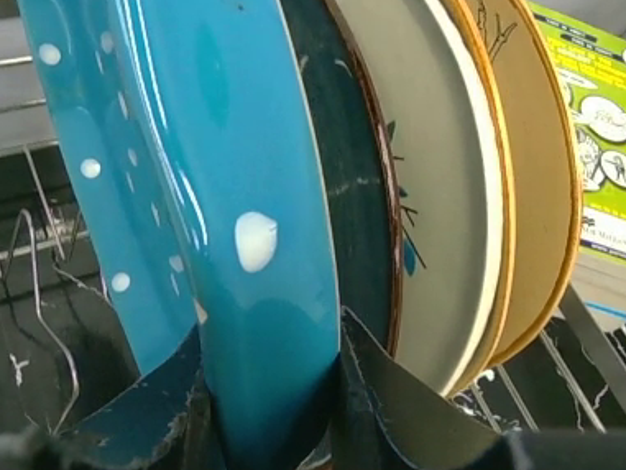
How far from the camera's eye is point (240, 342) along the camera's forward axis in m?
0.092

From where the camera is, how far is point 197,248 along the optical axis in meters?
0.083

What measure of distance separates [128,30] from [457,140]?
0.428 ft

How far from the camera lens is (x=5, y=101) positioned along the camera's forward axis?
1.071 ft

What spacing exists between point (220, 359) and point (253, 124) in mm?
34

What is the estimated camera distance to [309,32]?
0.562ft

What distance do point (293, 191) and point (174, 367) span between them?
3.8 centimetres

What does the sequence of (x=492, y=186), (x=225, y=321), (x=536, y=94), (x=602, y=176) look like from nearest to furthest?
(x=225, y=321) → (x=492, y=186) → (x=536, y=94) → (x=602, y=176)

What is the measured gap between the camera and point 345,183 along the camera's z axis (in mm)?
169

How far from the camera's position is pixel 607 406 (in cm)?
39.7

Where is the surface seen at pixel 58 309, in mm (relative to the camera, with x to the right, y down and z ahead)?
(-134, 39, 332)

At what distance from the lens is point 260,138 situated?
0.086 metres

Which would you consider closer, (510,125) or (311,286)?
(311,286)

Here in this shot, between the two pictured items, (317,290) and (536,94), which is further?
(536,94)

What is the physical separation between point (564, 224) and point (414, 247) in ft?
0.172

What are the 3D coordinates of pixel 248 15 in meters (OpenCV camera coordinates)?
(-0.009, -0.029, 0.085)

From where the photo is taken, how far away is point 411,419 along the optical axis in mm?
83
